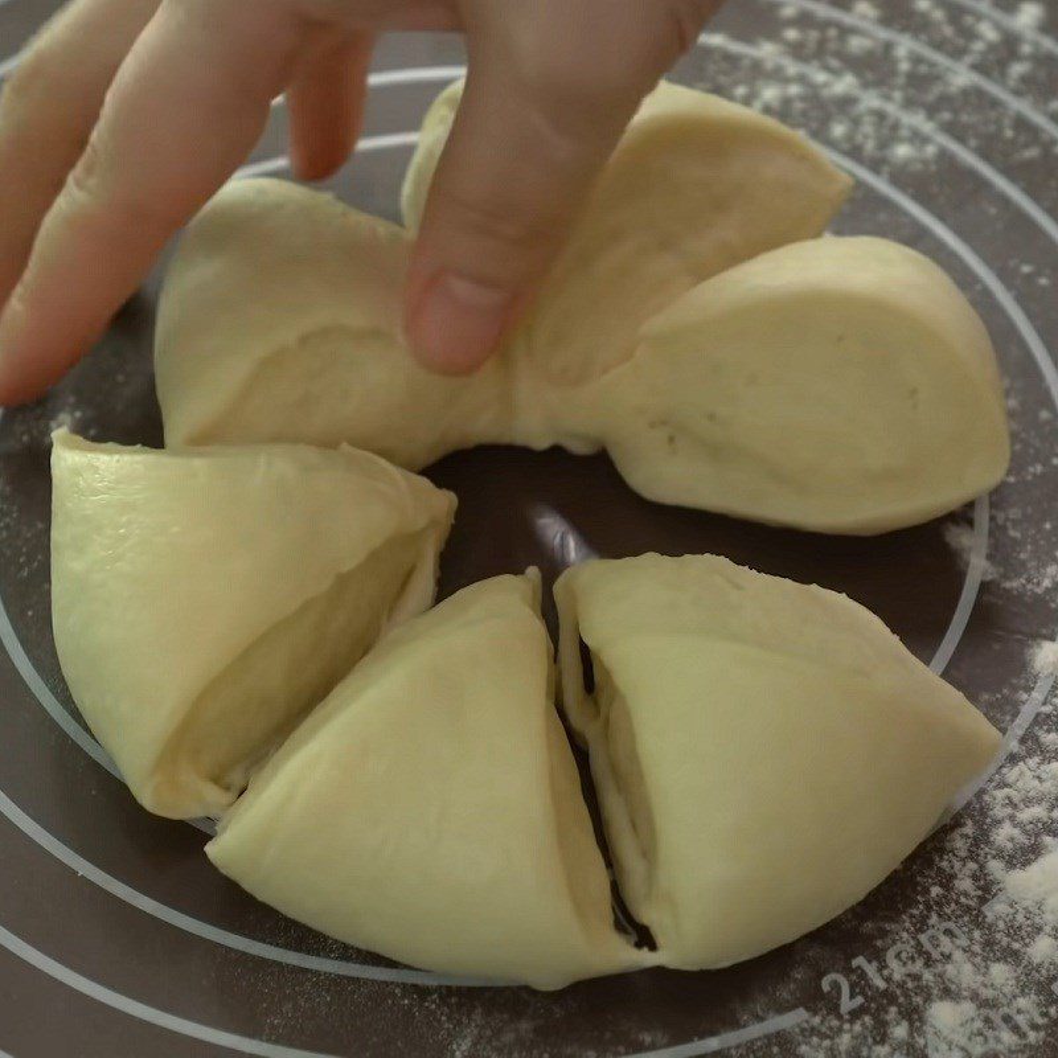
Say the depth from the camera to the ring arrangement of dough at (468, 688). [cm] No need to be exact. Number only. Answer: 27
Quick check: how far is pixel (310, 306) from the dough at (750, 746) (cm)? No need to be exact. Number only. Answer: 10
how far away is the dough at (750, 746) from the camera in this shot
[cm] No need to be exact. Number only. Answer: 27
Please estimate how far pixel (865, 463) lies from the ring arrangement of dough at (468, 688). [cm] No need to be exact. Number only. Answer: 8
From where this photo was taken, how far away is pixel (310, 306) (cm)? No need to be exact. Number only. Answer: 30
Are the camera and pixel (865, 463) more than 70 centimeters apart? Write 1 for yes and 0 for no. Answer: 0
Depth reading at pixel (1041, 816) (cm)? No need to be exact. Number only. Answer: 30
